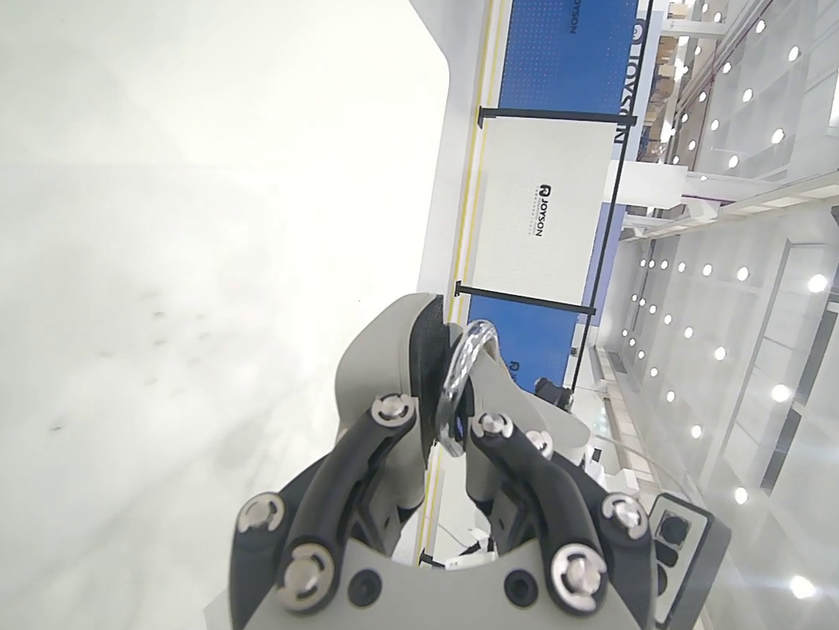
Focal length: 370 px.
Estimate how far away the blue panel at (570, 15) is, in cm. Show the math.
Real span: about 87.3 cm
Edge pixels: (511, 7), (633, 24)
Apparent span = sqrt((633 - 511)^2 + (24 - 7)^2) = 123 px
Distance = focal length * real span / apparent span = 370 * 87.3 / 123 = 262.6 cm
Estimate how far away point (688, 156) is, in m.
9.17
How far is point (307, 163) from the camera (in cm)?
30.4
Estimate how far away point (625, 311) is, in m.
10.99
